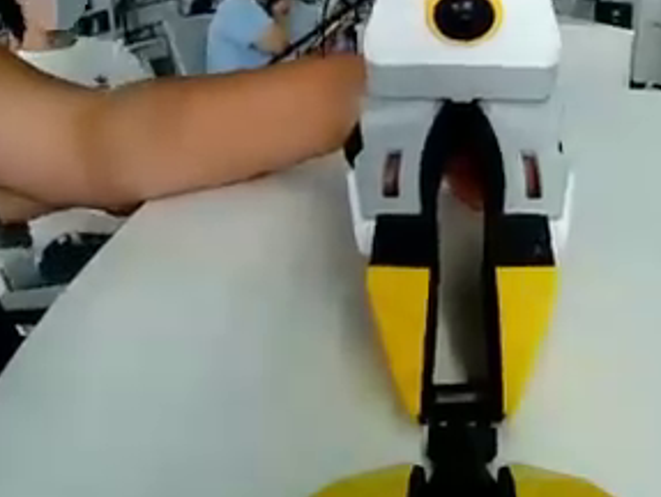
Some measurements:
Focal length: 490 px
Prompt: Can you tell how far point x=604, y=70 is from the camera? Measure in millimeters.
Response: 1727 mm

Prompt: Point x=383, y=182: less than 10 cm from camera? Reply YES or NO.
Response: NO

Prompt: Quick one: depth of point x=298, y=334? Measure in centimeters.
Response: 20.1 cm

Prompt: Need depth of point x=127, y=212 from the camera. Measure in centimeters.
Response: 37.3 cm

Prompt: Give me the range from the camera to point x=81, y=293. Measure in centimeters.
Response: 26.0 cm

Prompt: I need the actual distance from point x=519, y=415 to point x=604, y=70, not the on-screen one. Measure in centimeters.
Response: 208.3 cm

